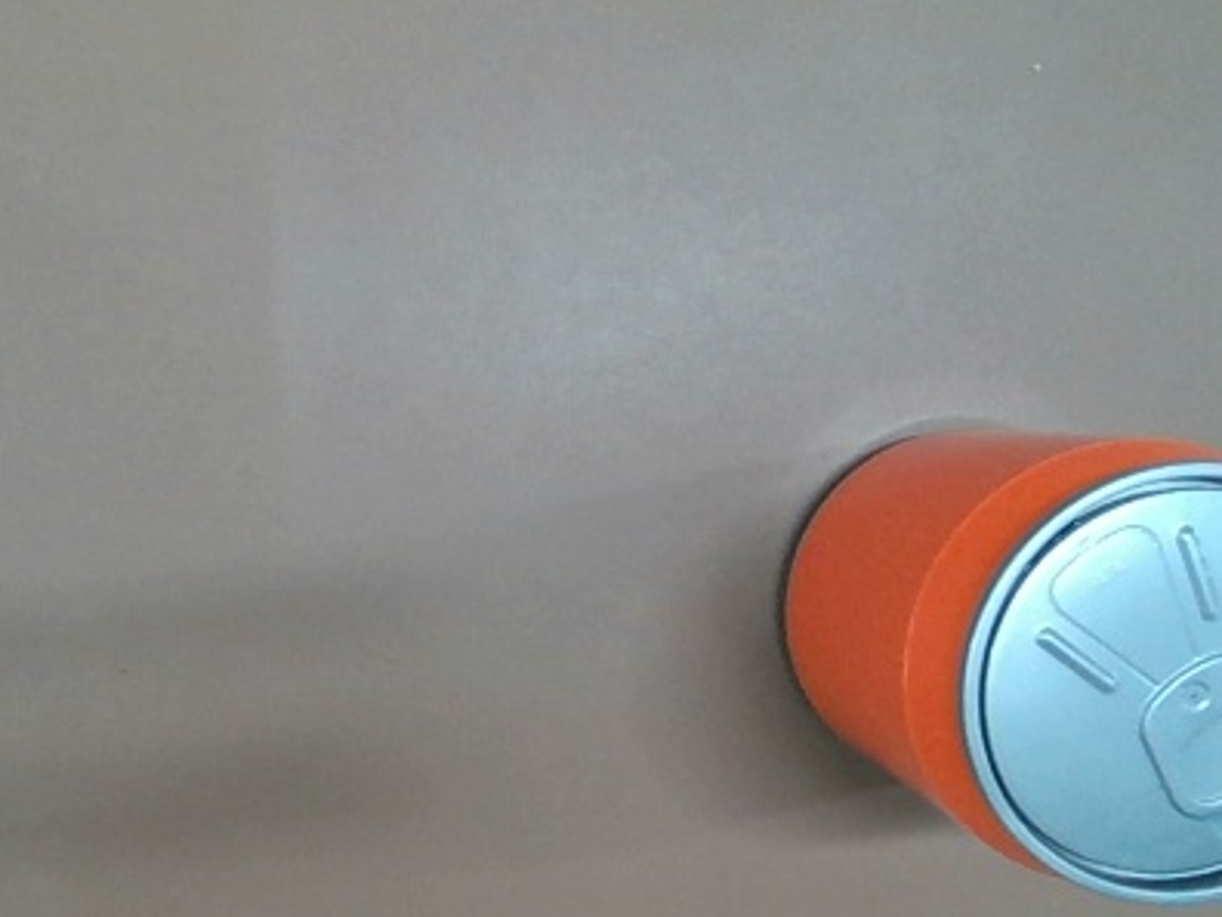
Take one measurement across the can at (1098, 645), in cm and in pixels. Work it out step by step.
Actual size ~ 16.9 cm
Endpoints: (1022, 863), (1171, 438)
Size in pixels = sqrt((1171 - 1022)**2 + (863 - 438)**2) = 450 px
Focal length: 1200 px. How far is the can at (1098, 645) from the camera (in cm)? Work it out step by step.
Depth = focal length * actual size / size in pixels = 1200 * 16.9 / 450 = 45.1 cm
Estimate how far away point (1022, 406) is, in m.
0.62
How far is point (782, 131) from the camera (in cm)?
60.1
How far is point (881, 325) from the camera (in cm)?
61.5
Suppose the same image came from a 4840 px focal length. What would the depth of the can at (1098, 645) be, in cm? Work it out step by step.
Depth = focal length * actual size / size in pixels = 4840 * 16.9 / 450 = 181.8 cm
